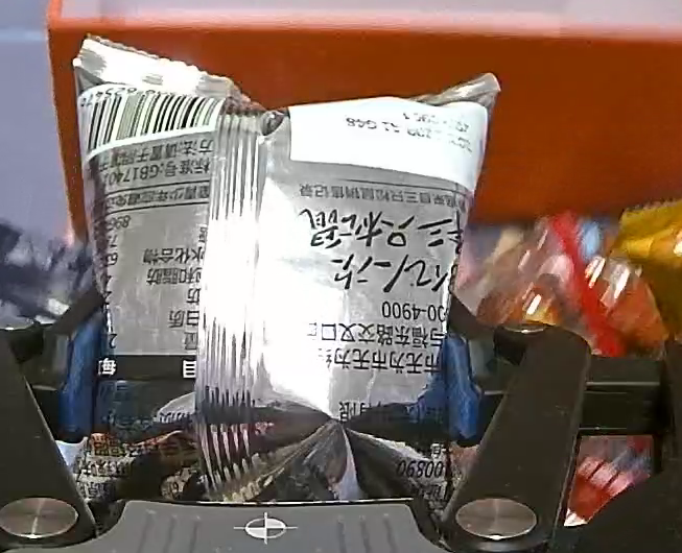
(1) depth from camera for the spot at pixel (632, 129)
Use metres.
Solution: 0.289 metres
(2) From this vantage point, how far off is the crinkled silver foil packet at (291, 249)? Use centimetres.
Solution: 12.0 centimetres
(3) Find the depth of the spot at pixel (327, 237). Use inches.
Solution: 4.8 inches
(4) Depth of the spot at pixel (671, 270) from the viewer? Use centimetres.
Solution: 17.0 centimetres
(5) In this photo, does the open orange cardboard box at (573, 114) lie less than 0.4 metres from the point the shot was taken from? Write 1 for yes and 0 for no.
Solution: 1
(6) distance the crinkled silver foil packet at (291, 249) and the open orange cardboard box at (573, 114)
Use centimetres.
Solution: 19.1 centimetres
